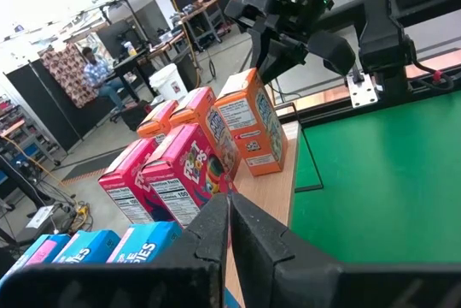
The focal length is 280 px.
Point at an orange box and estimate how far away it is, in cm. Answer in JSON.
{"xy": [245, 107], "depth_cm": 31.2}
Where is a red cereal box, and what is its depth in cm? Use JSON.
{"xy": [184, 174], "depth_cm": 26.2}
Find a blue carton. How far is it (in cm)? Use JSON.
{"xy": [90, 248], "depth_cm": 19.5}
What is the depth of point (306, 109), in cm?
73.6
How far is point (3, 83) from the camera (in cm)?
444.8
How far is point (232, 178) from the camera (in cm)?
39.7
